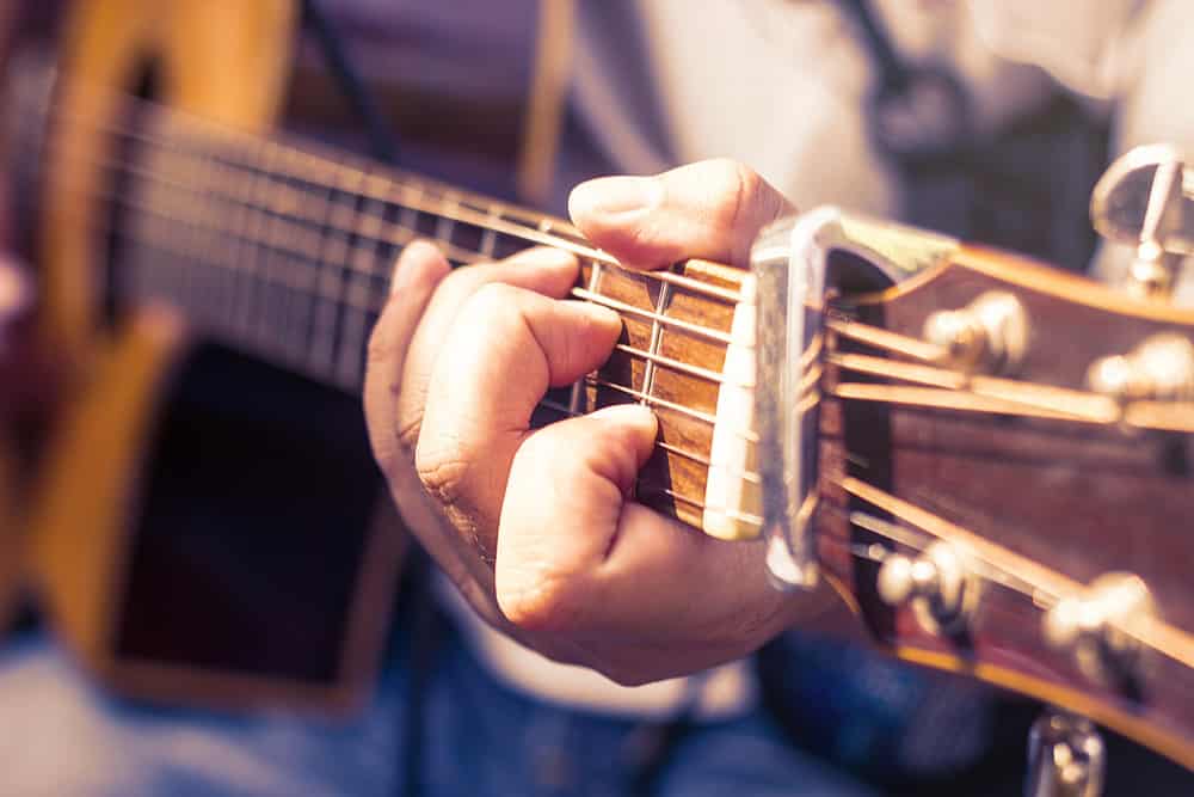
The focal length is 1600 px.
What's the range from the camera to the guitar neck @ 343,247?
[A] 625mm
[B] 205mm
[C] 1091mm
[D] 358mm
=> D
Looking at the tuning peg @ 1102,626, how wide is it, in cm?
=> 1.4cm
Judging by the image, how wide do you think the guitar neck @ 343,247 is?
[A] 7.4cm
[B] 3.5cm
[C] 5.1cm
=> C
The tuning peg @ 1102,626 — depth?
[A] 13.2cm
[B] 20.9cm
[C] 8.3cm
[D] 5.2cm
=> B
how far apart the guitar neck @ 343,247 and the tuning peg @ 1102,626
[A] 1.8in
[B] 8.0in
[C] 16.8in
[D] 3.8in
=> B
